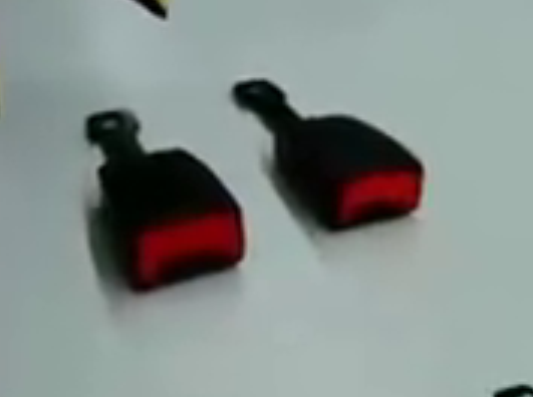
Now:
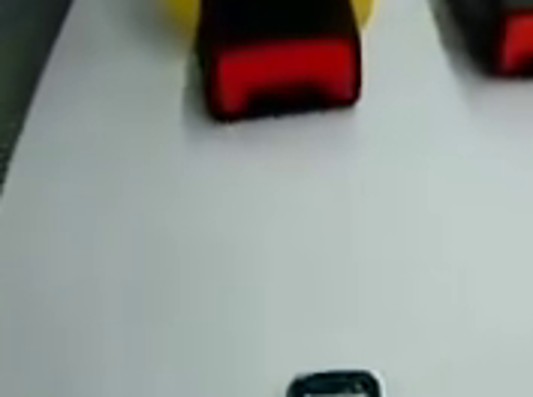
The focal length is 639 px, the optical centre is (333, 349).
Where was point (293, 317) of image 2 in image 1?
out of view
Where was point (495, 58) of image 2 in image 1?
[333, 214]
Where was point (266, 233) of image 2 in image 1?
[201, 374]
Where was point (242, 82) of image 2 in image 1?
[156, 257]
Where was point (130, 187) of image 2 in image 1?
[77, 353]
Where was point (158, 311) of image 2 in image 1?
out of view
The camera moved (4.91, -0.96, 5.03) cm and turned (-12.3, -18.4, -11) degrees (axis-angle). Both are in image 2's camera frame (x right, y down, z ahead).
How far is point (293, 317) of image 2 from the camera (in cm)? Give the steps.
Match in image 1: out of view, so can't triangulate
Estimated depth ≈ 16.5 cm
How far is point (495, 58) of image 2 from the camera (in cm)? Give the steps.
Match in image 1: (333, 214)
Lens distortion: too large to triangulate
Estimated depth ≈ 20.2 cm
